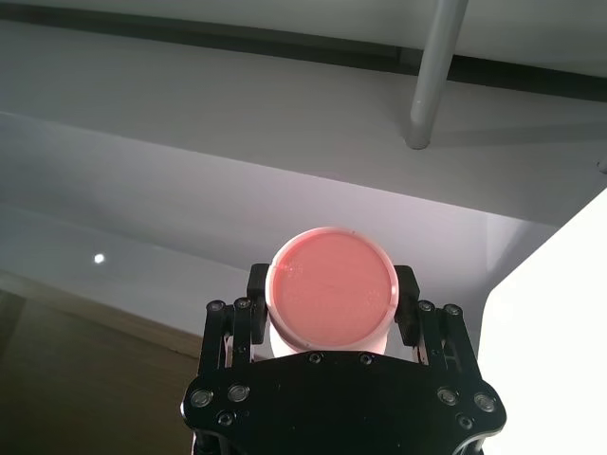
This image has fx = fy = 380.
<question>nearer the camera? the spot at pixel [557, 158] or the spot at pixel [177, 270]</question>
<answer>the spot at pixel [557, 158]</answer>
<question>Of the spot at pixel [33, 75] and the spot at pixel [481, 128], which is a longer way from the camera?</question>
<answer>the spot at pixel [33, 75]</answer>
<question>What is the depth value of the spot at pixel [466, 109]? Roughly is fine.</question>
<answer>approximately 32 inches</answer>
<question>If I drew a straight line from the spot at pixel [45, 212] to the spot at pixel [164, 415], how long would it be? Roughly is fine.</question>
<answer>approximately 33 inches</answer>
